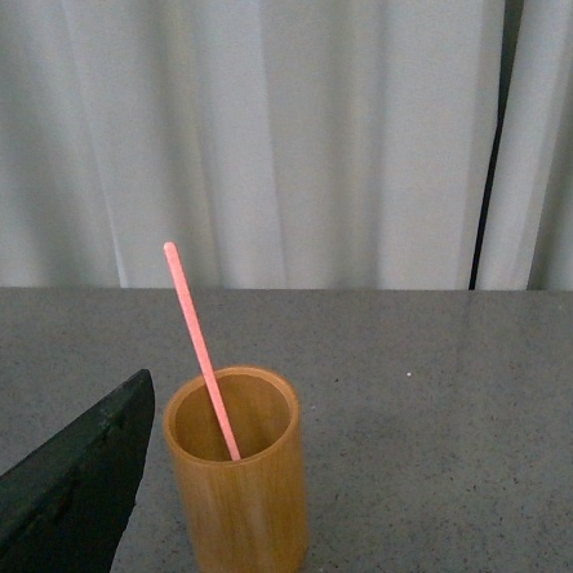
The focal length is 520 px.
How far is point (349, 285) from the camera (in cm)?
68.3
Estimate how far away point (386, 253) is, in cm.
63.3
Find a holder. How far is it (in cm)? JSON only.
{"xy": [236, 496], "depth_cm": 26.5}
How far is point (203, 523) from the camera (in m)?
0.282
